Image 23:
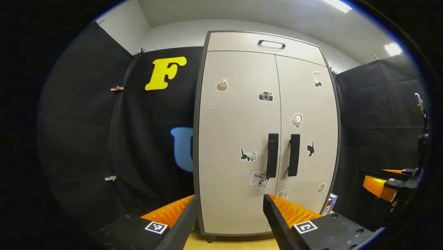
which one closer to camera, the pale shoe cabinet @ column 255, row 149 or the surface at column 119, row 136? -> the pale shoe cabinet @ column 255, row 149
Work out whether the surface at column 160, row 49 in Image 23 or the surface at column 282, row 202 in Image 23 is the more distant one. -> the surface at column 160, row 49 in Image 23
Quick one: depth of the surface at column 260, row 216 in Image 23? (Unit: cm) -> 36.6 cm
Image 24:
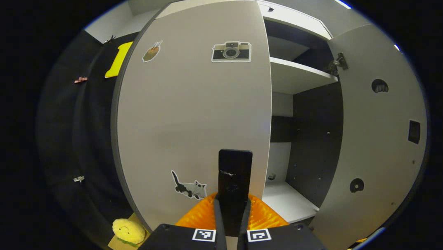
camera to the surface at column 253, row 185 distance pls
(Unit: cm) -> 16.6 cm
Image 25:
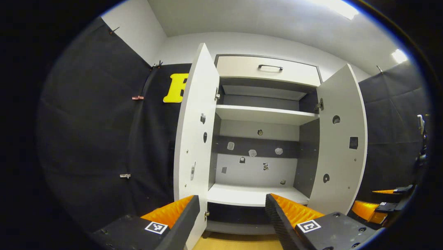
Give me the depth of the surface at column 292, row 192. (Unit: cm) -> 49.3 cm
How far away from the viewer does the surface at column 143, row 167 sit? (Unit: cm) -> 77.9 cm
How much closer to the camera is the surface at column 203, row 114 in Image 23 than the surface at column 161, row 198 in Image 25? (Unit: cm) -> 33.0 cm
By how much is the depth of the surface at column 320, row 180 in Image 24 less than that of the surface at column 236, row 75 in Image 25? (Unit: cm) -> 22.0 cm
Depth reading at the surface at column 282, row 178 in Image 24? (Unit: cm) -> 49.7 cm
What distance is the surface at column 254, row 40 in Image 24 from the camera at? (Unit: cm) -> 17.2 cm
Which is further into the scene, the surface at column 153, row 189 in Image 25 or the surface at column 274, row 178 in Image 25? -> the surface at column 153, row 189 in Image 25
